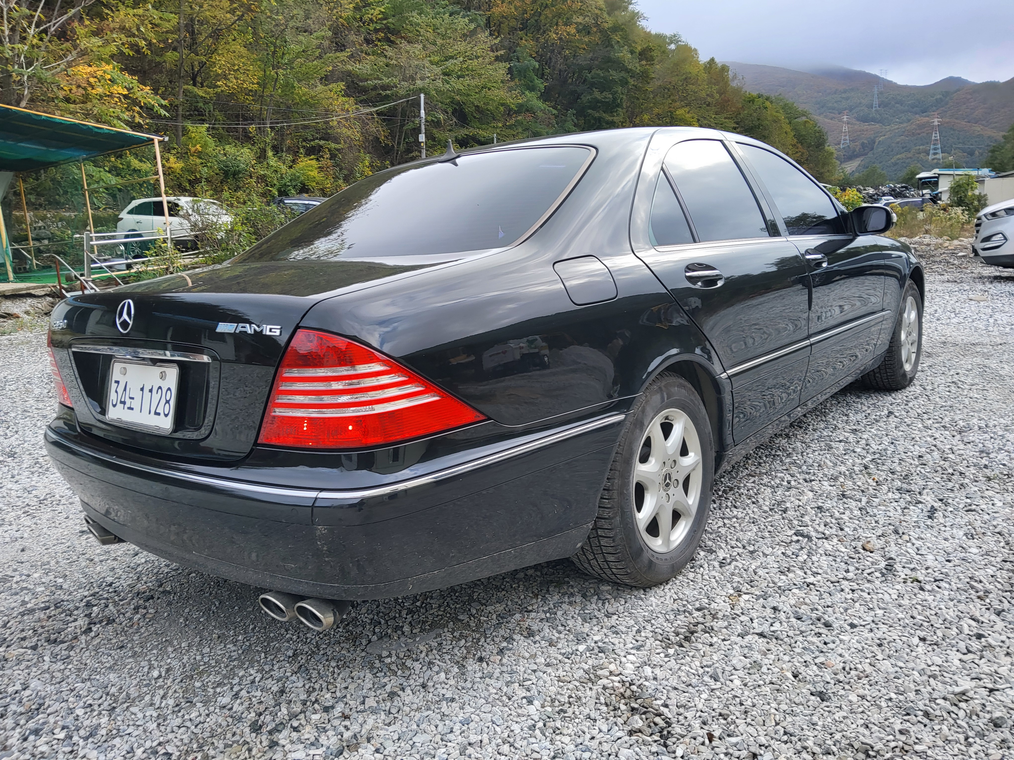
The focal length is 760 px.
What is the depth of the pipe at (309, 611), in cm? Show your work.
Edge pixels: (258, 601), (345, 613)
Actual span ≈ 19.8 cm
Apparent span = sqrt((345 - 258)^2 + (613 - 601)^2) = 88 px
Distance = focal length * actual span / apparent span = 760 * 19.8 / 88 = 171.0 cm
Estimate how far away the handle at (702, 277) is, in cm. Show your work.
Edge pixels: (684, 272), (724, 280)
Actual span ≈ 12.5 cm
Apparent span = sqrt((724 - 684)^2 + (280 - 272)^2) = 41 px
Distance = focal length * actual span / apparent span = 760 * 12.5 / 41 = 231.7 cm
